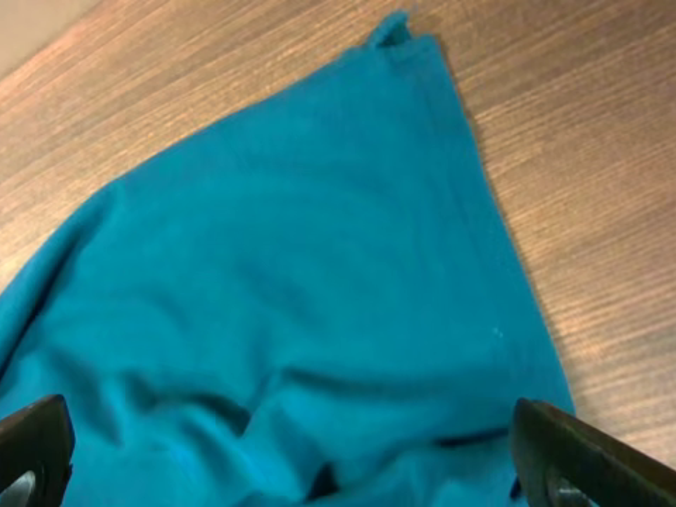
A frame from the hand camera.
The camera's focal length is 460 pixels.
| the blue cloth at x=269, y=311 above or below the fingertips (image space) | Above. |
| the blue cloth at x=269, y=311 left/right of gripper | Left. |
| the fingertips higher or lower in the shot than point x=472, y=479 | Higher. |
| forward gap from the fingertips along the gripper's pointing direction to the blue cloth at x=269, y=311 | 6.4 inches. |
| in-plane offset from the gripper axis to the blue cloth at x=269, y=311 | Left: 0.8 inches, down: 2.9 inches. |
